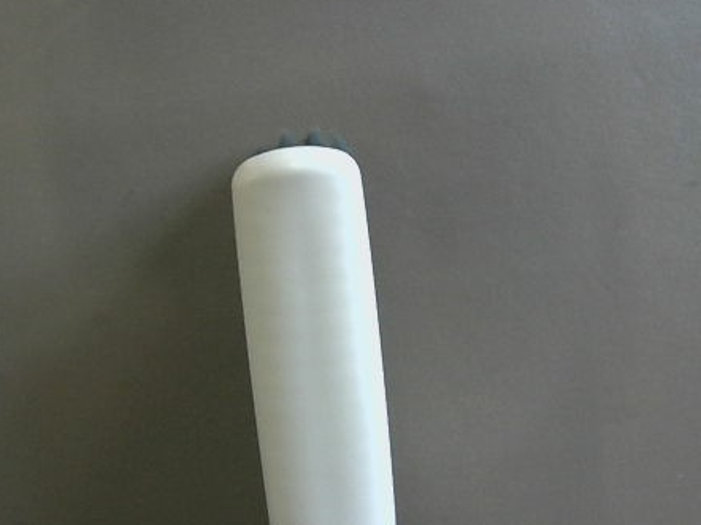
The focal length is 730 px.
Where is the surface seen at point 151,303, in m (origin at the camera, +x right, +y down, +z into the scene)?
(-0.075, 0.016, 0.279)

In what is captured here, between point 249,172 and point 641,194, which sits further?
point 641,194

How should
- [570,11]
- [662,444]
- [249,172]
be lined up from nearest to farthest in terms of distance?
[249,172] → [570,11] → [662,444]

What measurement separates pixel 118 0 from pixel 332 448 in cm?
17.6

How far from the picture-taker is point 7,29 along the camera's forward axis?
265mm

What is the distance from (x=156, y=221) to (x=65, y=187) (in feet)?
0.118

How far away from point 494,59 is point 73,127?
15.8 cm

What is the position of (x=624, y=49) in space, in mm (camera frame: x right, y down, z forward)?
(102, -79, 268)

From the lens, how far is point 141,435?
28.6 cm

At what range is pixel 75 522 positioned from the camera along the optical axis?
0.951 feet

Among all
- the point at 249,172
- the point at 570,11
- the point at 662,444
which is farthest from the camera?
the point at 662,444

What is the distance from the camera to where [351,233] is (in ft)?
0.726

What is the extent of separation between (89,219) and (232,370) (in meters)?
0.078

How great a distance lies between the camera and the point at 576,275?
0.915ft

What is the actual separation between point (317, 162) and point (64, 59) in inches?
4.64

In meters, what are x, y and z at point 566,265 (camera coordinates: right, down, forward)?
(0.082, 0.001, 0.279)

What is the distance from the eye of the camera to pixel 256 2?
265 millimetres

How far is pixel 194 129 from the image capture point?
0.270 m

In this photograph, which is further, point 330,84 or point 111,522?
point 111,522

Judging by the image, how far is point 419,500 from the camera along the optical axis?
290 millimetres

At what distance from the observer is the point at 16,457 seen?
0.940ft

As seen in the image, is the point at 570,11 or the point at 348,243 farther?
the point at 570,11

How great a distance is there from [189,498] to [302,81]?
6.51 inches
